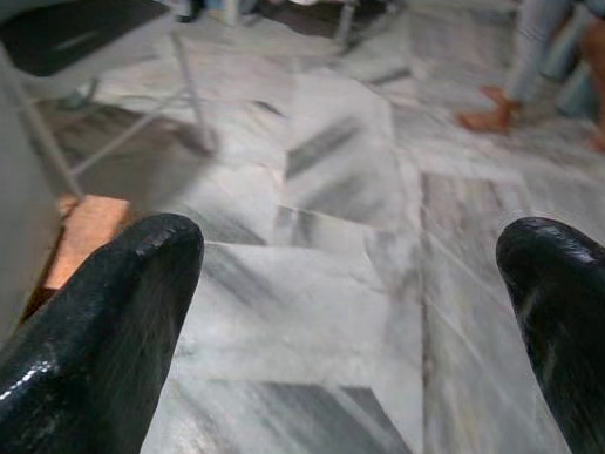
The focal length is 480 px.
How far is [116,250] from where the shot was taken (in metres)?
0.08

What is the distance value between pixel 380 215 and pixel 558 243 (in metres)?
1.11

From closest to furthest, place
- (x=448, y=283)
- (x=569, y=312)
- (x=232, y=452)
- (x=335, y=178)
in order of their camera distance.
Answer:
(x=569, y=312) → (x=232, y=452) → (x=448, y=283) → (x=335, y=178)

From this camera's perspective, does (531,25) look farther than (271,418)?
Yes

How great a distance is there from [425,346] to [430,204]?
1.345 ft

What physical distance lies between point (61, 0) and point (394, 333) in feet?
3.03

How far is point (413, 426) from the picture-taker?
0.85 meters

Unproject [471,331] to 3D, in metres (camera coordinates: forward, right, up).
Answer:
(0.982, 0.348, -0.214)

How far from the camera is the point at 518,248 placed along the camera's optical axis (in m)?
0.09

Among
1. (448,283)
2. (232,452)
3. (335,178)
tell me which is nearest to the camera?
(232,452)

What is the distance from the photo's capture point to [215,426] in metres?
0.82

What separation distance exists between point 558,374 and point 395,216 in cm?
111.8

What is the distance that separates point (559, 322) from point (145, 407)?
0.231 ft

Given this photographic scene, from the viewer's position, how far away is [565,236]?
0.278 ft

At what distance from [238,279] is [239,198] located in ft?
0.79

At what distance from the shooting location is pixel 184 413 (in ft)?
2.73

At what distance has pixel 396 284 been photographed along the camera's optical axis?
3.419ft

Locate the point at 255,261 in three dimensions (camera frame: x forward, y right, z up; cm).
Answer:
(105.0, -10.4, -7.4)

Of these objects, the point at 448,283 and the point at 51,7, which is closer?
the point at 51,7

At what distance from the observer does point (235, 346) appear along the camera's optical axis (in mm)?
915

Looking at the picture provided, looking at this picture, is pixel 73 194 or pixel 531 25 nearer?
pixel 73 194

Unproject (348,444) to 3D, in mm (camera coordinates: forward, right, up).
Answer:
(825, 79, -369)

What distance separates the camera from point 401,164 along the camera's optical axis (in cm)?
131.5
